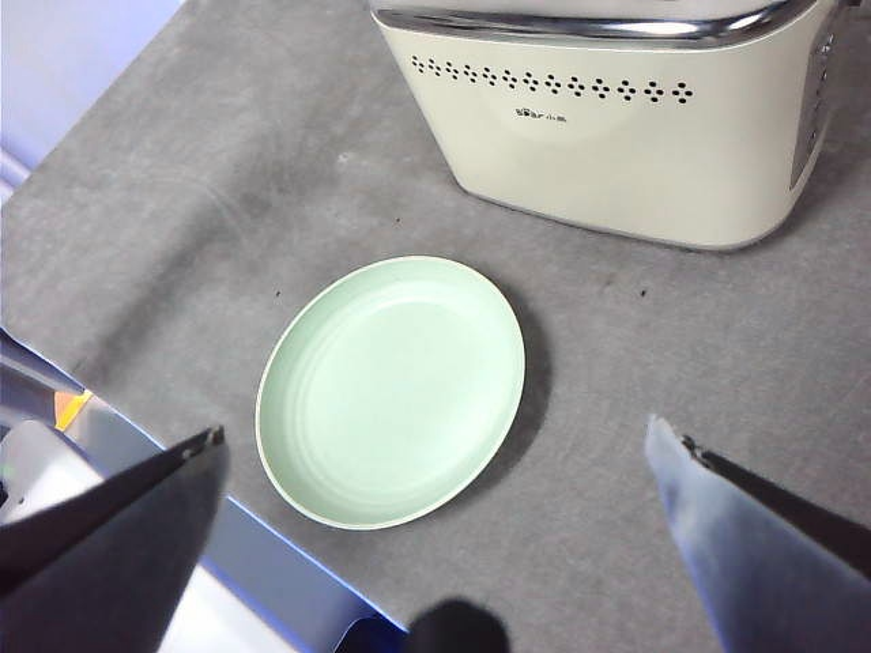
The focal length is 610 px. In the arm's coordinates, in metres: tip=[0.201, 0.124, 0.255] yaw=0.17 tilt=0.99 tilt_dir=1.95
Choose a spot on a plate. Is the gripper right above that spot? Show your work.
Plate: pixel (391, 384)
Spot straight below the gripper: (582, 618)
Gap right in the image ~ -0.115 m
Gap up in the image ~ 0.156 m
Image right, in the arm's axes = (cos(yaw), sin(yaw)) = (cos(0.17), sin(0.17)) = (0.986, 0.169)
Image up, in the arm's axes = (-sin(yaw), cos(yaw)) = (-0.169, 0.986)
Move = gap right * image right + gap up * image up = -0.115 * (0.986, 0.169) + 0.156 * (-0.169, 0.986) = (-0.140, 0.134) m
New position = tip + move = (0.201, 0.124) + (-0.140, 0.134) = (0.061, 0.258) m
Length of the move = sqrt((-0.140)**2 + 0.134**2) = 0.194 m
Lined up (within 0.02 m)? 0.194 >= 0.02, so no
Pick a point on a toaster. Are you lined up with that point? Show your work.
Toaster: pixel (667, 121)
Spot straight below the gripper: (582, 618)
Gap right in the image ~ 0.083 m
Gap up in the image ~ 0.204 m
Image right, in the arm's axes = (cos(yaw), sin(yaw)) = (cos(0.17), sin(0.17)) = (0.986, 0.169)
Image up, in the arm's axes = (-sin(yaw), cos(yaw)) = (-0.169, 0.986)
Move = gap right * image right + gap up * image up = 0.083 * (0.986, 0.169) + 0.204 * (-0.169, 0.986) = (0.047, 0.215) m
New position = tip + move = (0.201, 0.124) + (0.047, 0.215) = (0.248, 0.339) m
Length of the move = sqrt(0.047**2 + 0.215**2) = 0.220 m
Lined up (within 0.02 m)? 0.220 >= 0.02, so no
